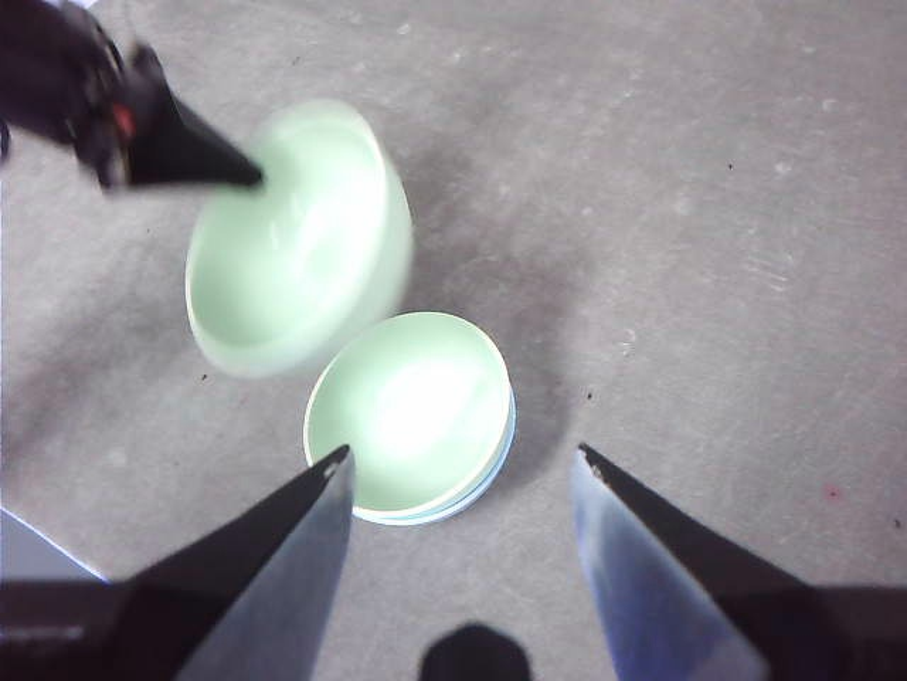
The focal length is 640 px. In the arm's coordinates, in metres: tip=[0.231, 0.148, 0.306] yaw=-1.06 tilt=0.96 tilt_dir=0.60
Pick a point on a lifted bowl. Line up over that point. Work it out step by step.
Lifted bowl: pixel (298, 243)
Going straight down, the gripper lands at: (513, 637)
Offset right in the picture: about -0.145 m
Offset up in the picture: about 0.260 m
Picture right, in the arm's axes = (cos(yaw), sin(yaw)) = (cos(-1.06), sin(-1.06)) = (0.489, -0.872)
Picture up, in the arm's axes = (-sin(yaw), cos(yaw)) = (0.872, 0.489)
Move = offset right * picture right + offset up * picture up = -0.145 * (0.489, -0.872) + 0.260 * (0.872, 0.489) = (0.156, 0.254) m
Goal = tip + move = (0.231, 0.148) + (0.156, 0.254) = (0.387, 0.402) m
Length of the move = sqrt(0.156^2 + 0.254^2) = 0.298 m
Lined up before the move (within 0.02 m)? 0.298 >= 0.02, so no
